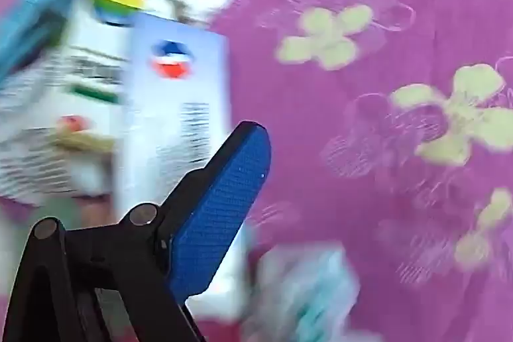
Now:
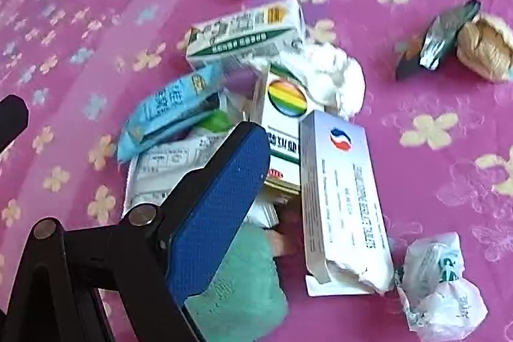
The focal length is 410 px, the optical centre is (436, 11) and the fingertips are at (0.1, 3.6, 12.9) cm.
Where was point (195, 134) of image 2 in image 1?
[42, 60]
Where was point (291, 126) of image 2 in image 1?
[114, 42]
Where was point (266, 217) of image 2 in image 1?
[97, 180]
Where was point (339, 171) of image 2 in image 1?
[159, 117]
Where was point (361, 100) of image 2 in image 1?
out of view
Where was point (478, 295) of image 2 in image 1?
out of view
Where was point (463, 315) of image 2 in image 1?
out of view
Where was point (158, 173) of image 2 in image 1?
[7, 116]
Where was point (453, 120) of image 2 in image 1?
[364, 19]
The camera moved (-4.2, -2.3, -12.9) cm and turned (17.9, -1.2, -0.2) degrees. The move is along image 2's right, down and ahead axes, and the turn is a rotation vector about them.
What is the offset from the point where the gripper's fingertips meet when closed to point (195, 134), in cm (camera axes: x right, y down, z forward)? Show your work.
In image 1: (42, 60)
Lens distortion: too large to triangulate
Estimated depth ≈ 27.6 cm
Right of the camera ≈ -19.2 cm
Down from the camera ≈ 9.8 cm
Offset = (right, down, depth) - fingertips = (-19.2, 9.8, 27.6) - (0.1, 3.6, 12.9) = (-19.3, 6.2, 14.7) cm
Between the fingers? no
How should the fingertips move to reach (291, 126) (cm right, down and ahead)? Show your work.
In image 1: (114, 42)
Lens distortion: too large to triangulate
Estimated depth ≈ 26.4 cm
Right of the camera ≈ -10.0 cm
Down from the camera ≈ 8.0 cm
Offset = (right, down, depth) - fingertips = (-10.0, 8.0, 26.4) - (0.1, 3.6, 12.9) = (-10.1, 4.4, 13.5) cm
Between the fingers? no
